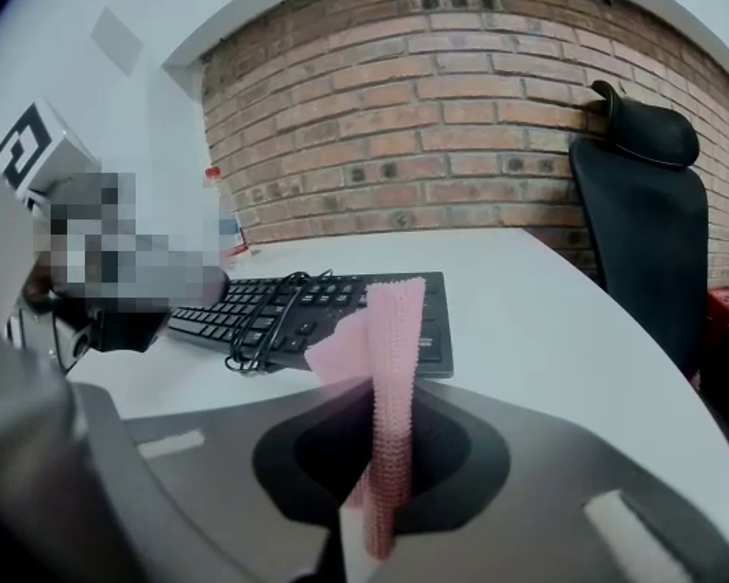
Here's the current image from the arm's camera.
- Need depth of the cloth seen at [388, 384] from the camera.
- Roughly 8.3 centimeters
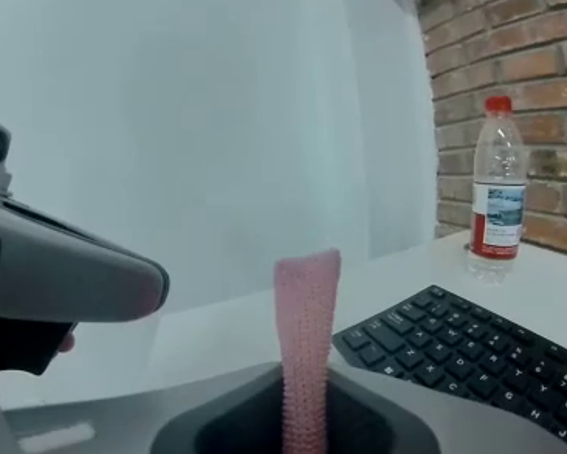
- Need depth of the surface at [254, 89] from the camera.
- Roughly 50.3 centimeters
